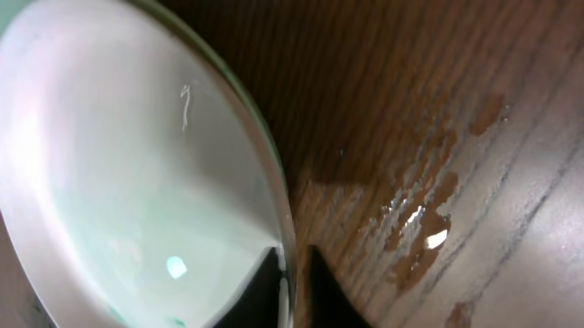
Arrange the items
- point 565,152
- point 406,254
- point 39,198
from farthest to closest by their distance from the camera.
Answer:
point 39,198
point 406,254
point 565,152

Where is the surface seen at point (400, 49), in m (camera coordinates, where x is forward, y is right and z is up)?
(0.094, 0.035, 0.036)

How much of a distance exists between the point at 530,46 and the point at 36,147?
0.230m

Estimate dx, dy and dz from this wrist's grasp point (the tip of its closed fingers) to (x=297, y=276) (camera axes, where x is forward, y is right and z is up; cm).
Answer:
(4.6, 0.4, -1.9)

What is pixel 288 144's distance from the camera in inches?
4.64

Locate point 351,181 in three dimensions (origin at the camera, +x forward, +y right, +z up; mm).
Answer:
(114, 24, -7)

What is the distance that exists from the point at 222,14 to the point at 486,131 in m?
0.100

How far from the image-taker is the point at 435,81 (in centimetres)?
9.4

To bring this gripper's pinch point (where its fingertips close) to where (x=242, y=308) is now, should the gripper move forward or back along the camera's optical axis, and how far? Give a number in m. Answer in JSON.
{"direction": "back", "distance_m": 0.035}

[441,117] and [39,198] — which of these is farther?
[39,198]

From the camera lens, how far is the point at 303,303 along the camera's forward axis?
0.478ft

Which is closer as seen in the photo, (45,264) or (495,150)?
(495,150)

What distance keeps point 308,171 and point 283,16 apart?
0.058m

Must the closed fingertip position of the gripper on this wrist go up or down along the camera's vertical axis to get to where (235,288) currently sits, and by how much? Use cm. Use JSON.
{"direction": "down", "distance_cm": 3.0}

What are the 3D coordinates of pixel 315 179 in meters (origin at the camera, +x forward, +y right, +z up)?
(0.119, 0.010, -0.007)

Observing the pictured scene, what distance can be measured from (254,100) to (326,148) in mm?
34

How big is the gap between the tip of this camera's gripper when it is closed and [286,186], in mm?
39

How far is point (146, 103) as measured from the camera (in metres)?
0.133

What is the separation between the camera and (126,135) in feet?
0.470

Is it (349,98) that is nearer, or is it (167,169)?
(349,98)

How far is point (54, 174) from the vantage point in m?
0.172

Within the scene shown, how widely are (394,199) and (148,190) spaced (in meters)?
0.119

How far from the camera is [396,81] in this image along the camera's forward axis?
9.7cm

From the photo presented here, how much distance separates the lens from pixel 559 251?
9.8 centimetres

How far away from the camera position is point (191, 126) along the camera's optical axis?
0.423 feet

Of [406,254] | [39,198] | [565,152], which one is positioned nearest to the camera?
[565,152]

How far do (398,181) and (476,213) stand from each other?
0.093 feet
